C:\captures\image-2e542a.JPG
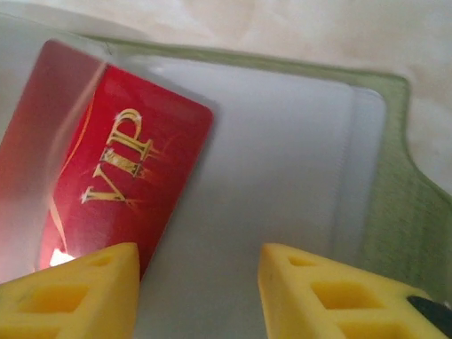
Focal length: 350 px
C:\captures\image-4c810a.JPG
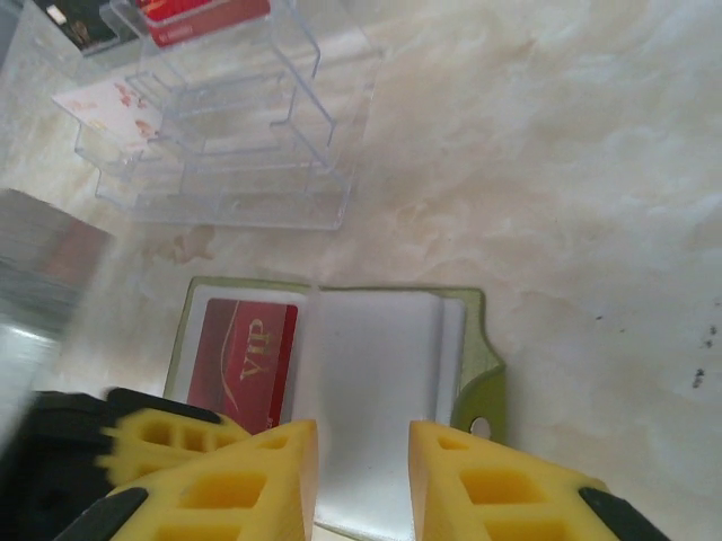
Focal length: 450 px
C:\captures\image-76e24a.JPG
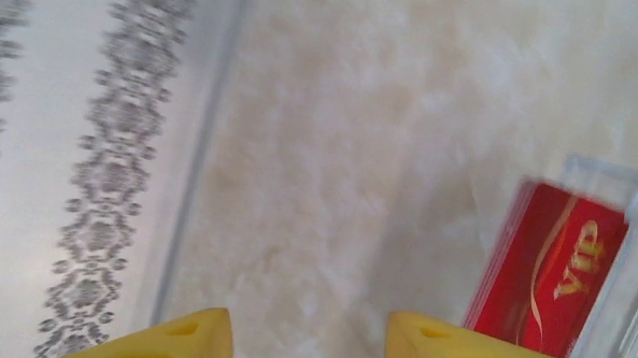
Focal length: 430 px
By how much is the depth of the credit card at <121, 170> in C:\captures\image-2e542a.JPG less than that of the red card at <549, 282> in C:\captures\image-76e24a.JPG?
0.055 m
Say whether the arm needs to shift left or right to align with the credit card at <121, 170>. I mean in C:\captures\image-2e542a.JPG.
left
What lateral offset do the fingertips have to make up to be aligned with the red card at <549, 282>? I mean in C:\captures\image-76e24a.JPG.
0.086 m to the right
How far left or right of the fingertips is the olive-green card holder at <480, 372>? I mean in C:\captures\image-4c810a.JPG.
0.046 m to the right
